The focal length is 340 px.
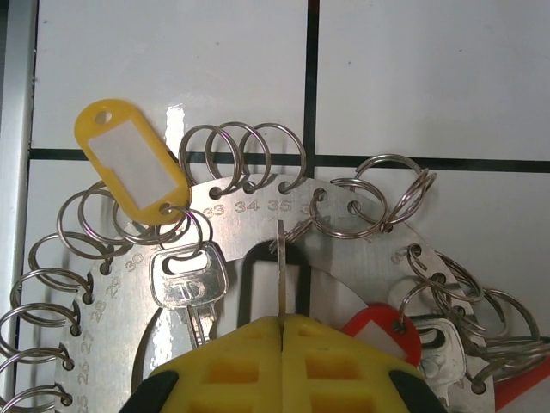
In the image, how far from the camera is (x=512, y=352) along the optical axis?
105 mm

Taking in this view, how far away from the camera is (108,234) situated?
116mm

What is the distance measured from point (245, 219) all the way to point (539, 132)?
99mm

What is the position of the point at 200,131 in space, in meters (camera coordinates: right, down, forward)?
(-0.025, -0.027, 0.115)

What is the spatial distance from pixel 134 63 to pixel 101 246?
0.06 meters

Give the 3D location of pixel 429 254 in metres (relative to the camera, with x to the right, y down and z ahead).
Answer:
(0.049, 0.014, 0.107)

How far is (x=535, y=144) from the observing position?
0.354ft

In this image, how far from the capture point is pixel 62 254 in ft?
0.38

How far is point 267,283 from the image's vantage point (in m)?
0.11

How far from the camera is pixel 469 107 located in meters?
0.11

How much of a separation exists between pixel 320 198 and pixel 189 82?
0.196 ft

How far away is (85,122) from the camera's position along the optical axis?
11.5 cm

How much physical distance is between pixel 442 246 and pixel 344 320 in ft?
0.13

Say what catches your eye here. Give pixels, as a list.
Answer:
- keyring (209, 231)

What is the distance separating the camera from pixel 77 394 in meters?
0.11
